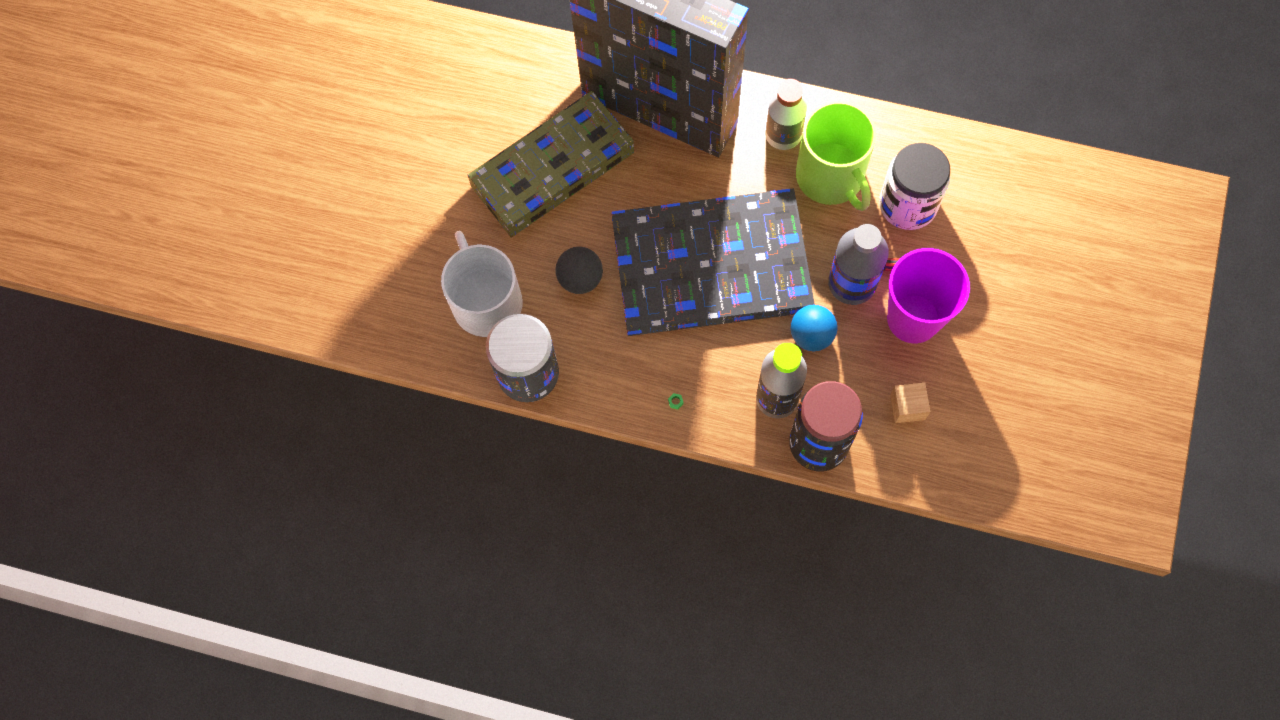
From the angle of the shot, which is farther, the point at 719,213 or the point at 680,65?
the point at 719,213

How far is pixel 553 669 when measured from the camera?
2181 millimetres

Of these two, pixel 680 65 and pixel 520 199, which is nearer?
pixel 680 65

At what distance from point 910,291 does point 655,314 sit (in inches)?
12.03

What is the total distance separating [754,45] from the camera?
8.234 feet

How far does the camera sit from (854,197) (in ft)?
5.547

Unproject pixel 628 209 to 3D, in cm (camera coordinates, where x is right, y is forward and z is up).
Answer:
(-1.4, 170.1, 18.3)

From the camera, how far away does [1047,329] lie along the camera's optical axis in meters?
1.665

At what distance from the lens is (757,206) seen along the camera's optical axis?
66.84 inches

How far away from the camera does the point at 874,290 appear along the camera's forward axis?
166.4 centimetres

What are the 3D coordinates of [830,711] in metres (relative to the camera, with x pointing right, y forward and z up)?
(0.293, 2.151, -0.540)

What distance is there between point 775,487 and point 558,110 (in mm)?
785

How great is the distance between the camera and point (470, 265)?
65.79 inches

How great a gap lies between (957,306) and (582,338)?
439mm

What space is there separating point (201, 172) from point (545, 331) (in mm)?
525

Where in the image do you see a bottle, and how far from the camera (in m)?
(786, 115), 1.667 m

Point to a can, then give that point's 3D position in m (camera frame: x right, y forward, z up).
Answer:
(522,357), at (-0.131, 1.554, 0.003)

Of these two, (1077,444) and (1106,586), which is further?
(1106,586)

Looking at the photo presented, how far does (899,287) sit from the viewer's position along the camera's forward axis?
5.390 ft
